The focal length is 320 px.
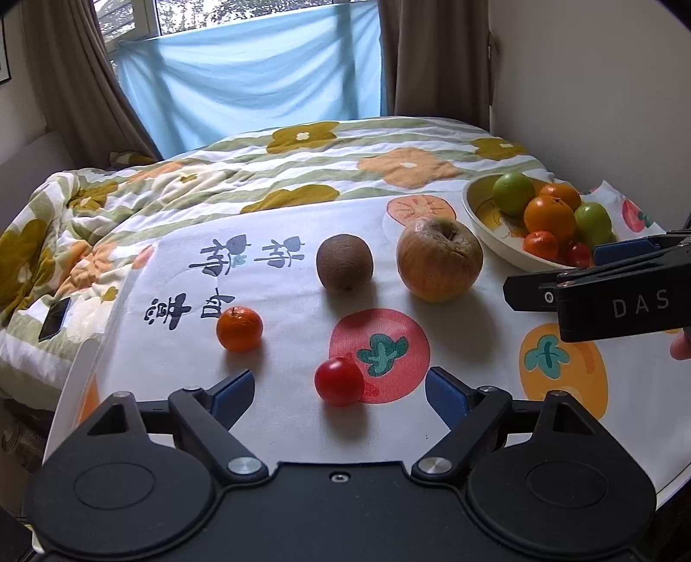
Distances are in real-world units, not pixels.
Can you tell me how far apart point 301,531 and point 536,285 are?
0.462 ft

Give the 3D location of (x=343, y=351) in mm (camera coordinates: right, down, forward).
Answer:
(3, 38, 237)

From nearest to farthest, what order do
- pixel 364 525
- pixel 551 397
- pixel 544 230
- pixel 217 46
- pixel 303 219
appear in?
1. pixel 364 525
2. pixel 551 397
3. pixel 544 230
4. pixel 303 219
5. pixel 217 46

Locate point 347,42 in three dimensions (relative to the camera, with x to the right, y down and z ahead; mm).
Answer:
(37, -1215, 1163)

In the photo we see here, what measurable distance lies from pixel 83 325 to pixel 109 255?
0.282m

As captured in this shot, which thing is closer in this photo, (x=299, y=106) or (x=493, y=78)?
(x=493, y=78)

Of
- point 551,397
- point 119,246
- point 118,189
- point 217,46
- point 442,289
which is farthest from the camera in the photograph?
point 217,46

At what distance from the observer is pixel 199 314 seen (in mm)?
275

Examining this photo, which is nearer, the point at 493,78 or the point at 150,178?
the point at 150,178

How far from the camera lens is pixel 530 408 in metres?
0.087

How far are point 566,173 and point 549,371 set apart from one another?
3.554ft

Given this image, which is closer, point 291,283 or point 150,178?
point 291,283

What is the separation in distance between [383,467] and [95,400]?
0.869 ft

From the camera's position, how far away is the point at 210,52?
1.081 meters

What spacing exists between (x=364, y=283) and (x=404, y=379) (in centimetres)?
8.9

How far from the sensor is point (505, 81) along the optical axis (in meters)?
1.038

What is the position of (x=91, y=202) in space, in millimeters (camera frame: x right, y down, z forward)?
(-886, -347, 856)

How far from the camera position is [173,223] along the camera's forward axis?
2.558ft

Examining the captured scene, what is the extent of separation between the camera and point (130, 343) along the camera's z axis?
0.255 meters

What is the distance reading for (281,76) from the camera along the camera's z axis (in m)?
1.240

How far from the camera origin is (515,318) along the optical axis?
9.50 inches

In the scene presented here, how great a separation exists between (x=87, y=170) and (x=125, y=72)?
54.4 cm

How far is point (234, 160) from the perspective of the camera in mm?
1020
